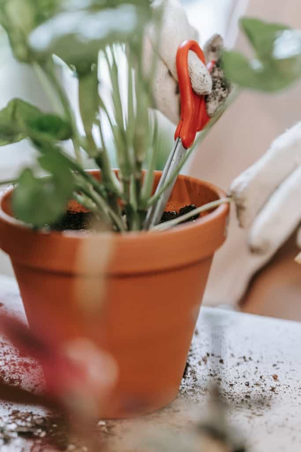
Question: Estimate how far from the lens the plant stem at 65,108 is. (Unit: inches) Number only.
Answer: 18.3

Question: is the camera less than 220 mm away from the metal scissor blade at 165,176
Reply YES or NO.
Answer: NO

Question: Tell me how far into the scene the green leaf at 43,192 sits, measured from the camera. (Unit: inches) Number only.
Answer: 17.0

